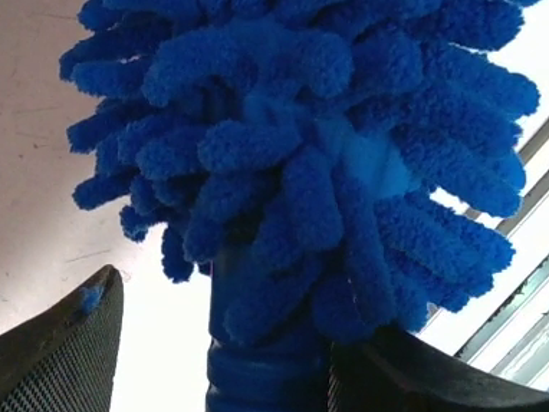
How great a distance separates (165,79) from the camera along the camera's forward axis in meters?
0.105

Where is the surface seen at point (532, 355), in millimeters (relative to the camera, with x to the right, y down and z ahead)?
(124, 72, 285)

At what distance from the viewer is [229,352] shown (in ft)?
0.373

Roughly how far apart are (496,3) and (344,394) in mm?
76

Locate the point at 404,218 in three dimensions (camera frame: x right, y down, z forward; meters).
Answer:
(0.025, 0.002, 0.111)

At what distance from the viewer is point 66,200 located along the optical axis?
0.241 meters

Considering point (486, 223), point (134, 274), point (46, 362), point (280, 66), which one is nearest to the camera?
point (46, 362)

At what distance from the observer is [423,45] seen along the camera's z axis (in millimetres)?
108

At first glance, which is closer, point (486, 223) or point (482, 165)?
point (482, 165)

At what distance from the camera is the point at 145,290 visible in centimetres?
25.3

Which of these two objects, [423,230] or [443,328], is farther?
[443,328]

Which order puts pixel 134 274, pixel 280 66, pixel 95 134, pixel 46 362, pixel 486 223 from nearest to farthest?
pixel 46 362 < pixel 280 66 < pixel 95 134 < pixel 134 274 < pixel 486 223

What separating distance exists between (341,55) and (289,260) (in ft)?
0.124

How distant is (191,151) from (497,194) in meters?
0.058

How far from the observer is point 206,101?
0.112 m

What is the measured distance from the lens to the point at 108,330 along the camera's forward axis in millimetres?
135

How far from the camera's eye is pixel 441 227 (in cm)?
11.3

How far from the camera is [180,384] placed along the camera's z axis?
26.4 centimetres

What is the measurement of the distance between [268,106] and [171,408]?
0.203 metres

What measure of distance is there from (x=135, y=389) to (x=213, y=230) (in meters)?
0.180

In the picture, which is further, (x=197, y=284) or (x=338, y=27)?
(x=197, y=284)

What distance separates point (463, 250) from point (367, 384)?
36mm

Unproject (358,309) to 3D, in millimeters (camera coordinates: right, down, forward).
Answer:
(15, 19, 105)
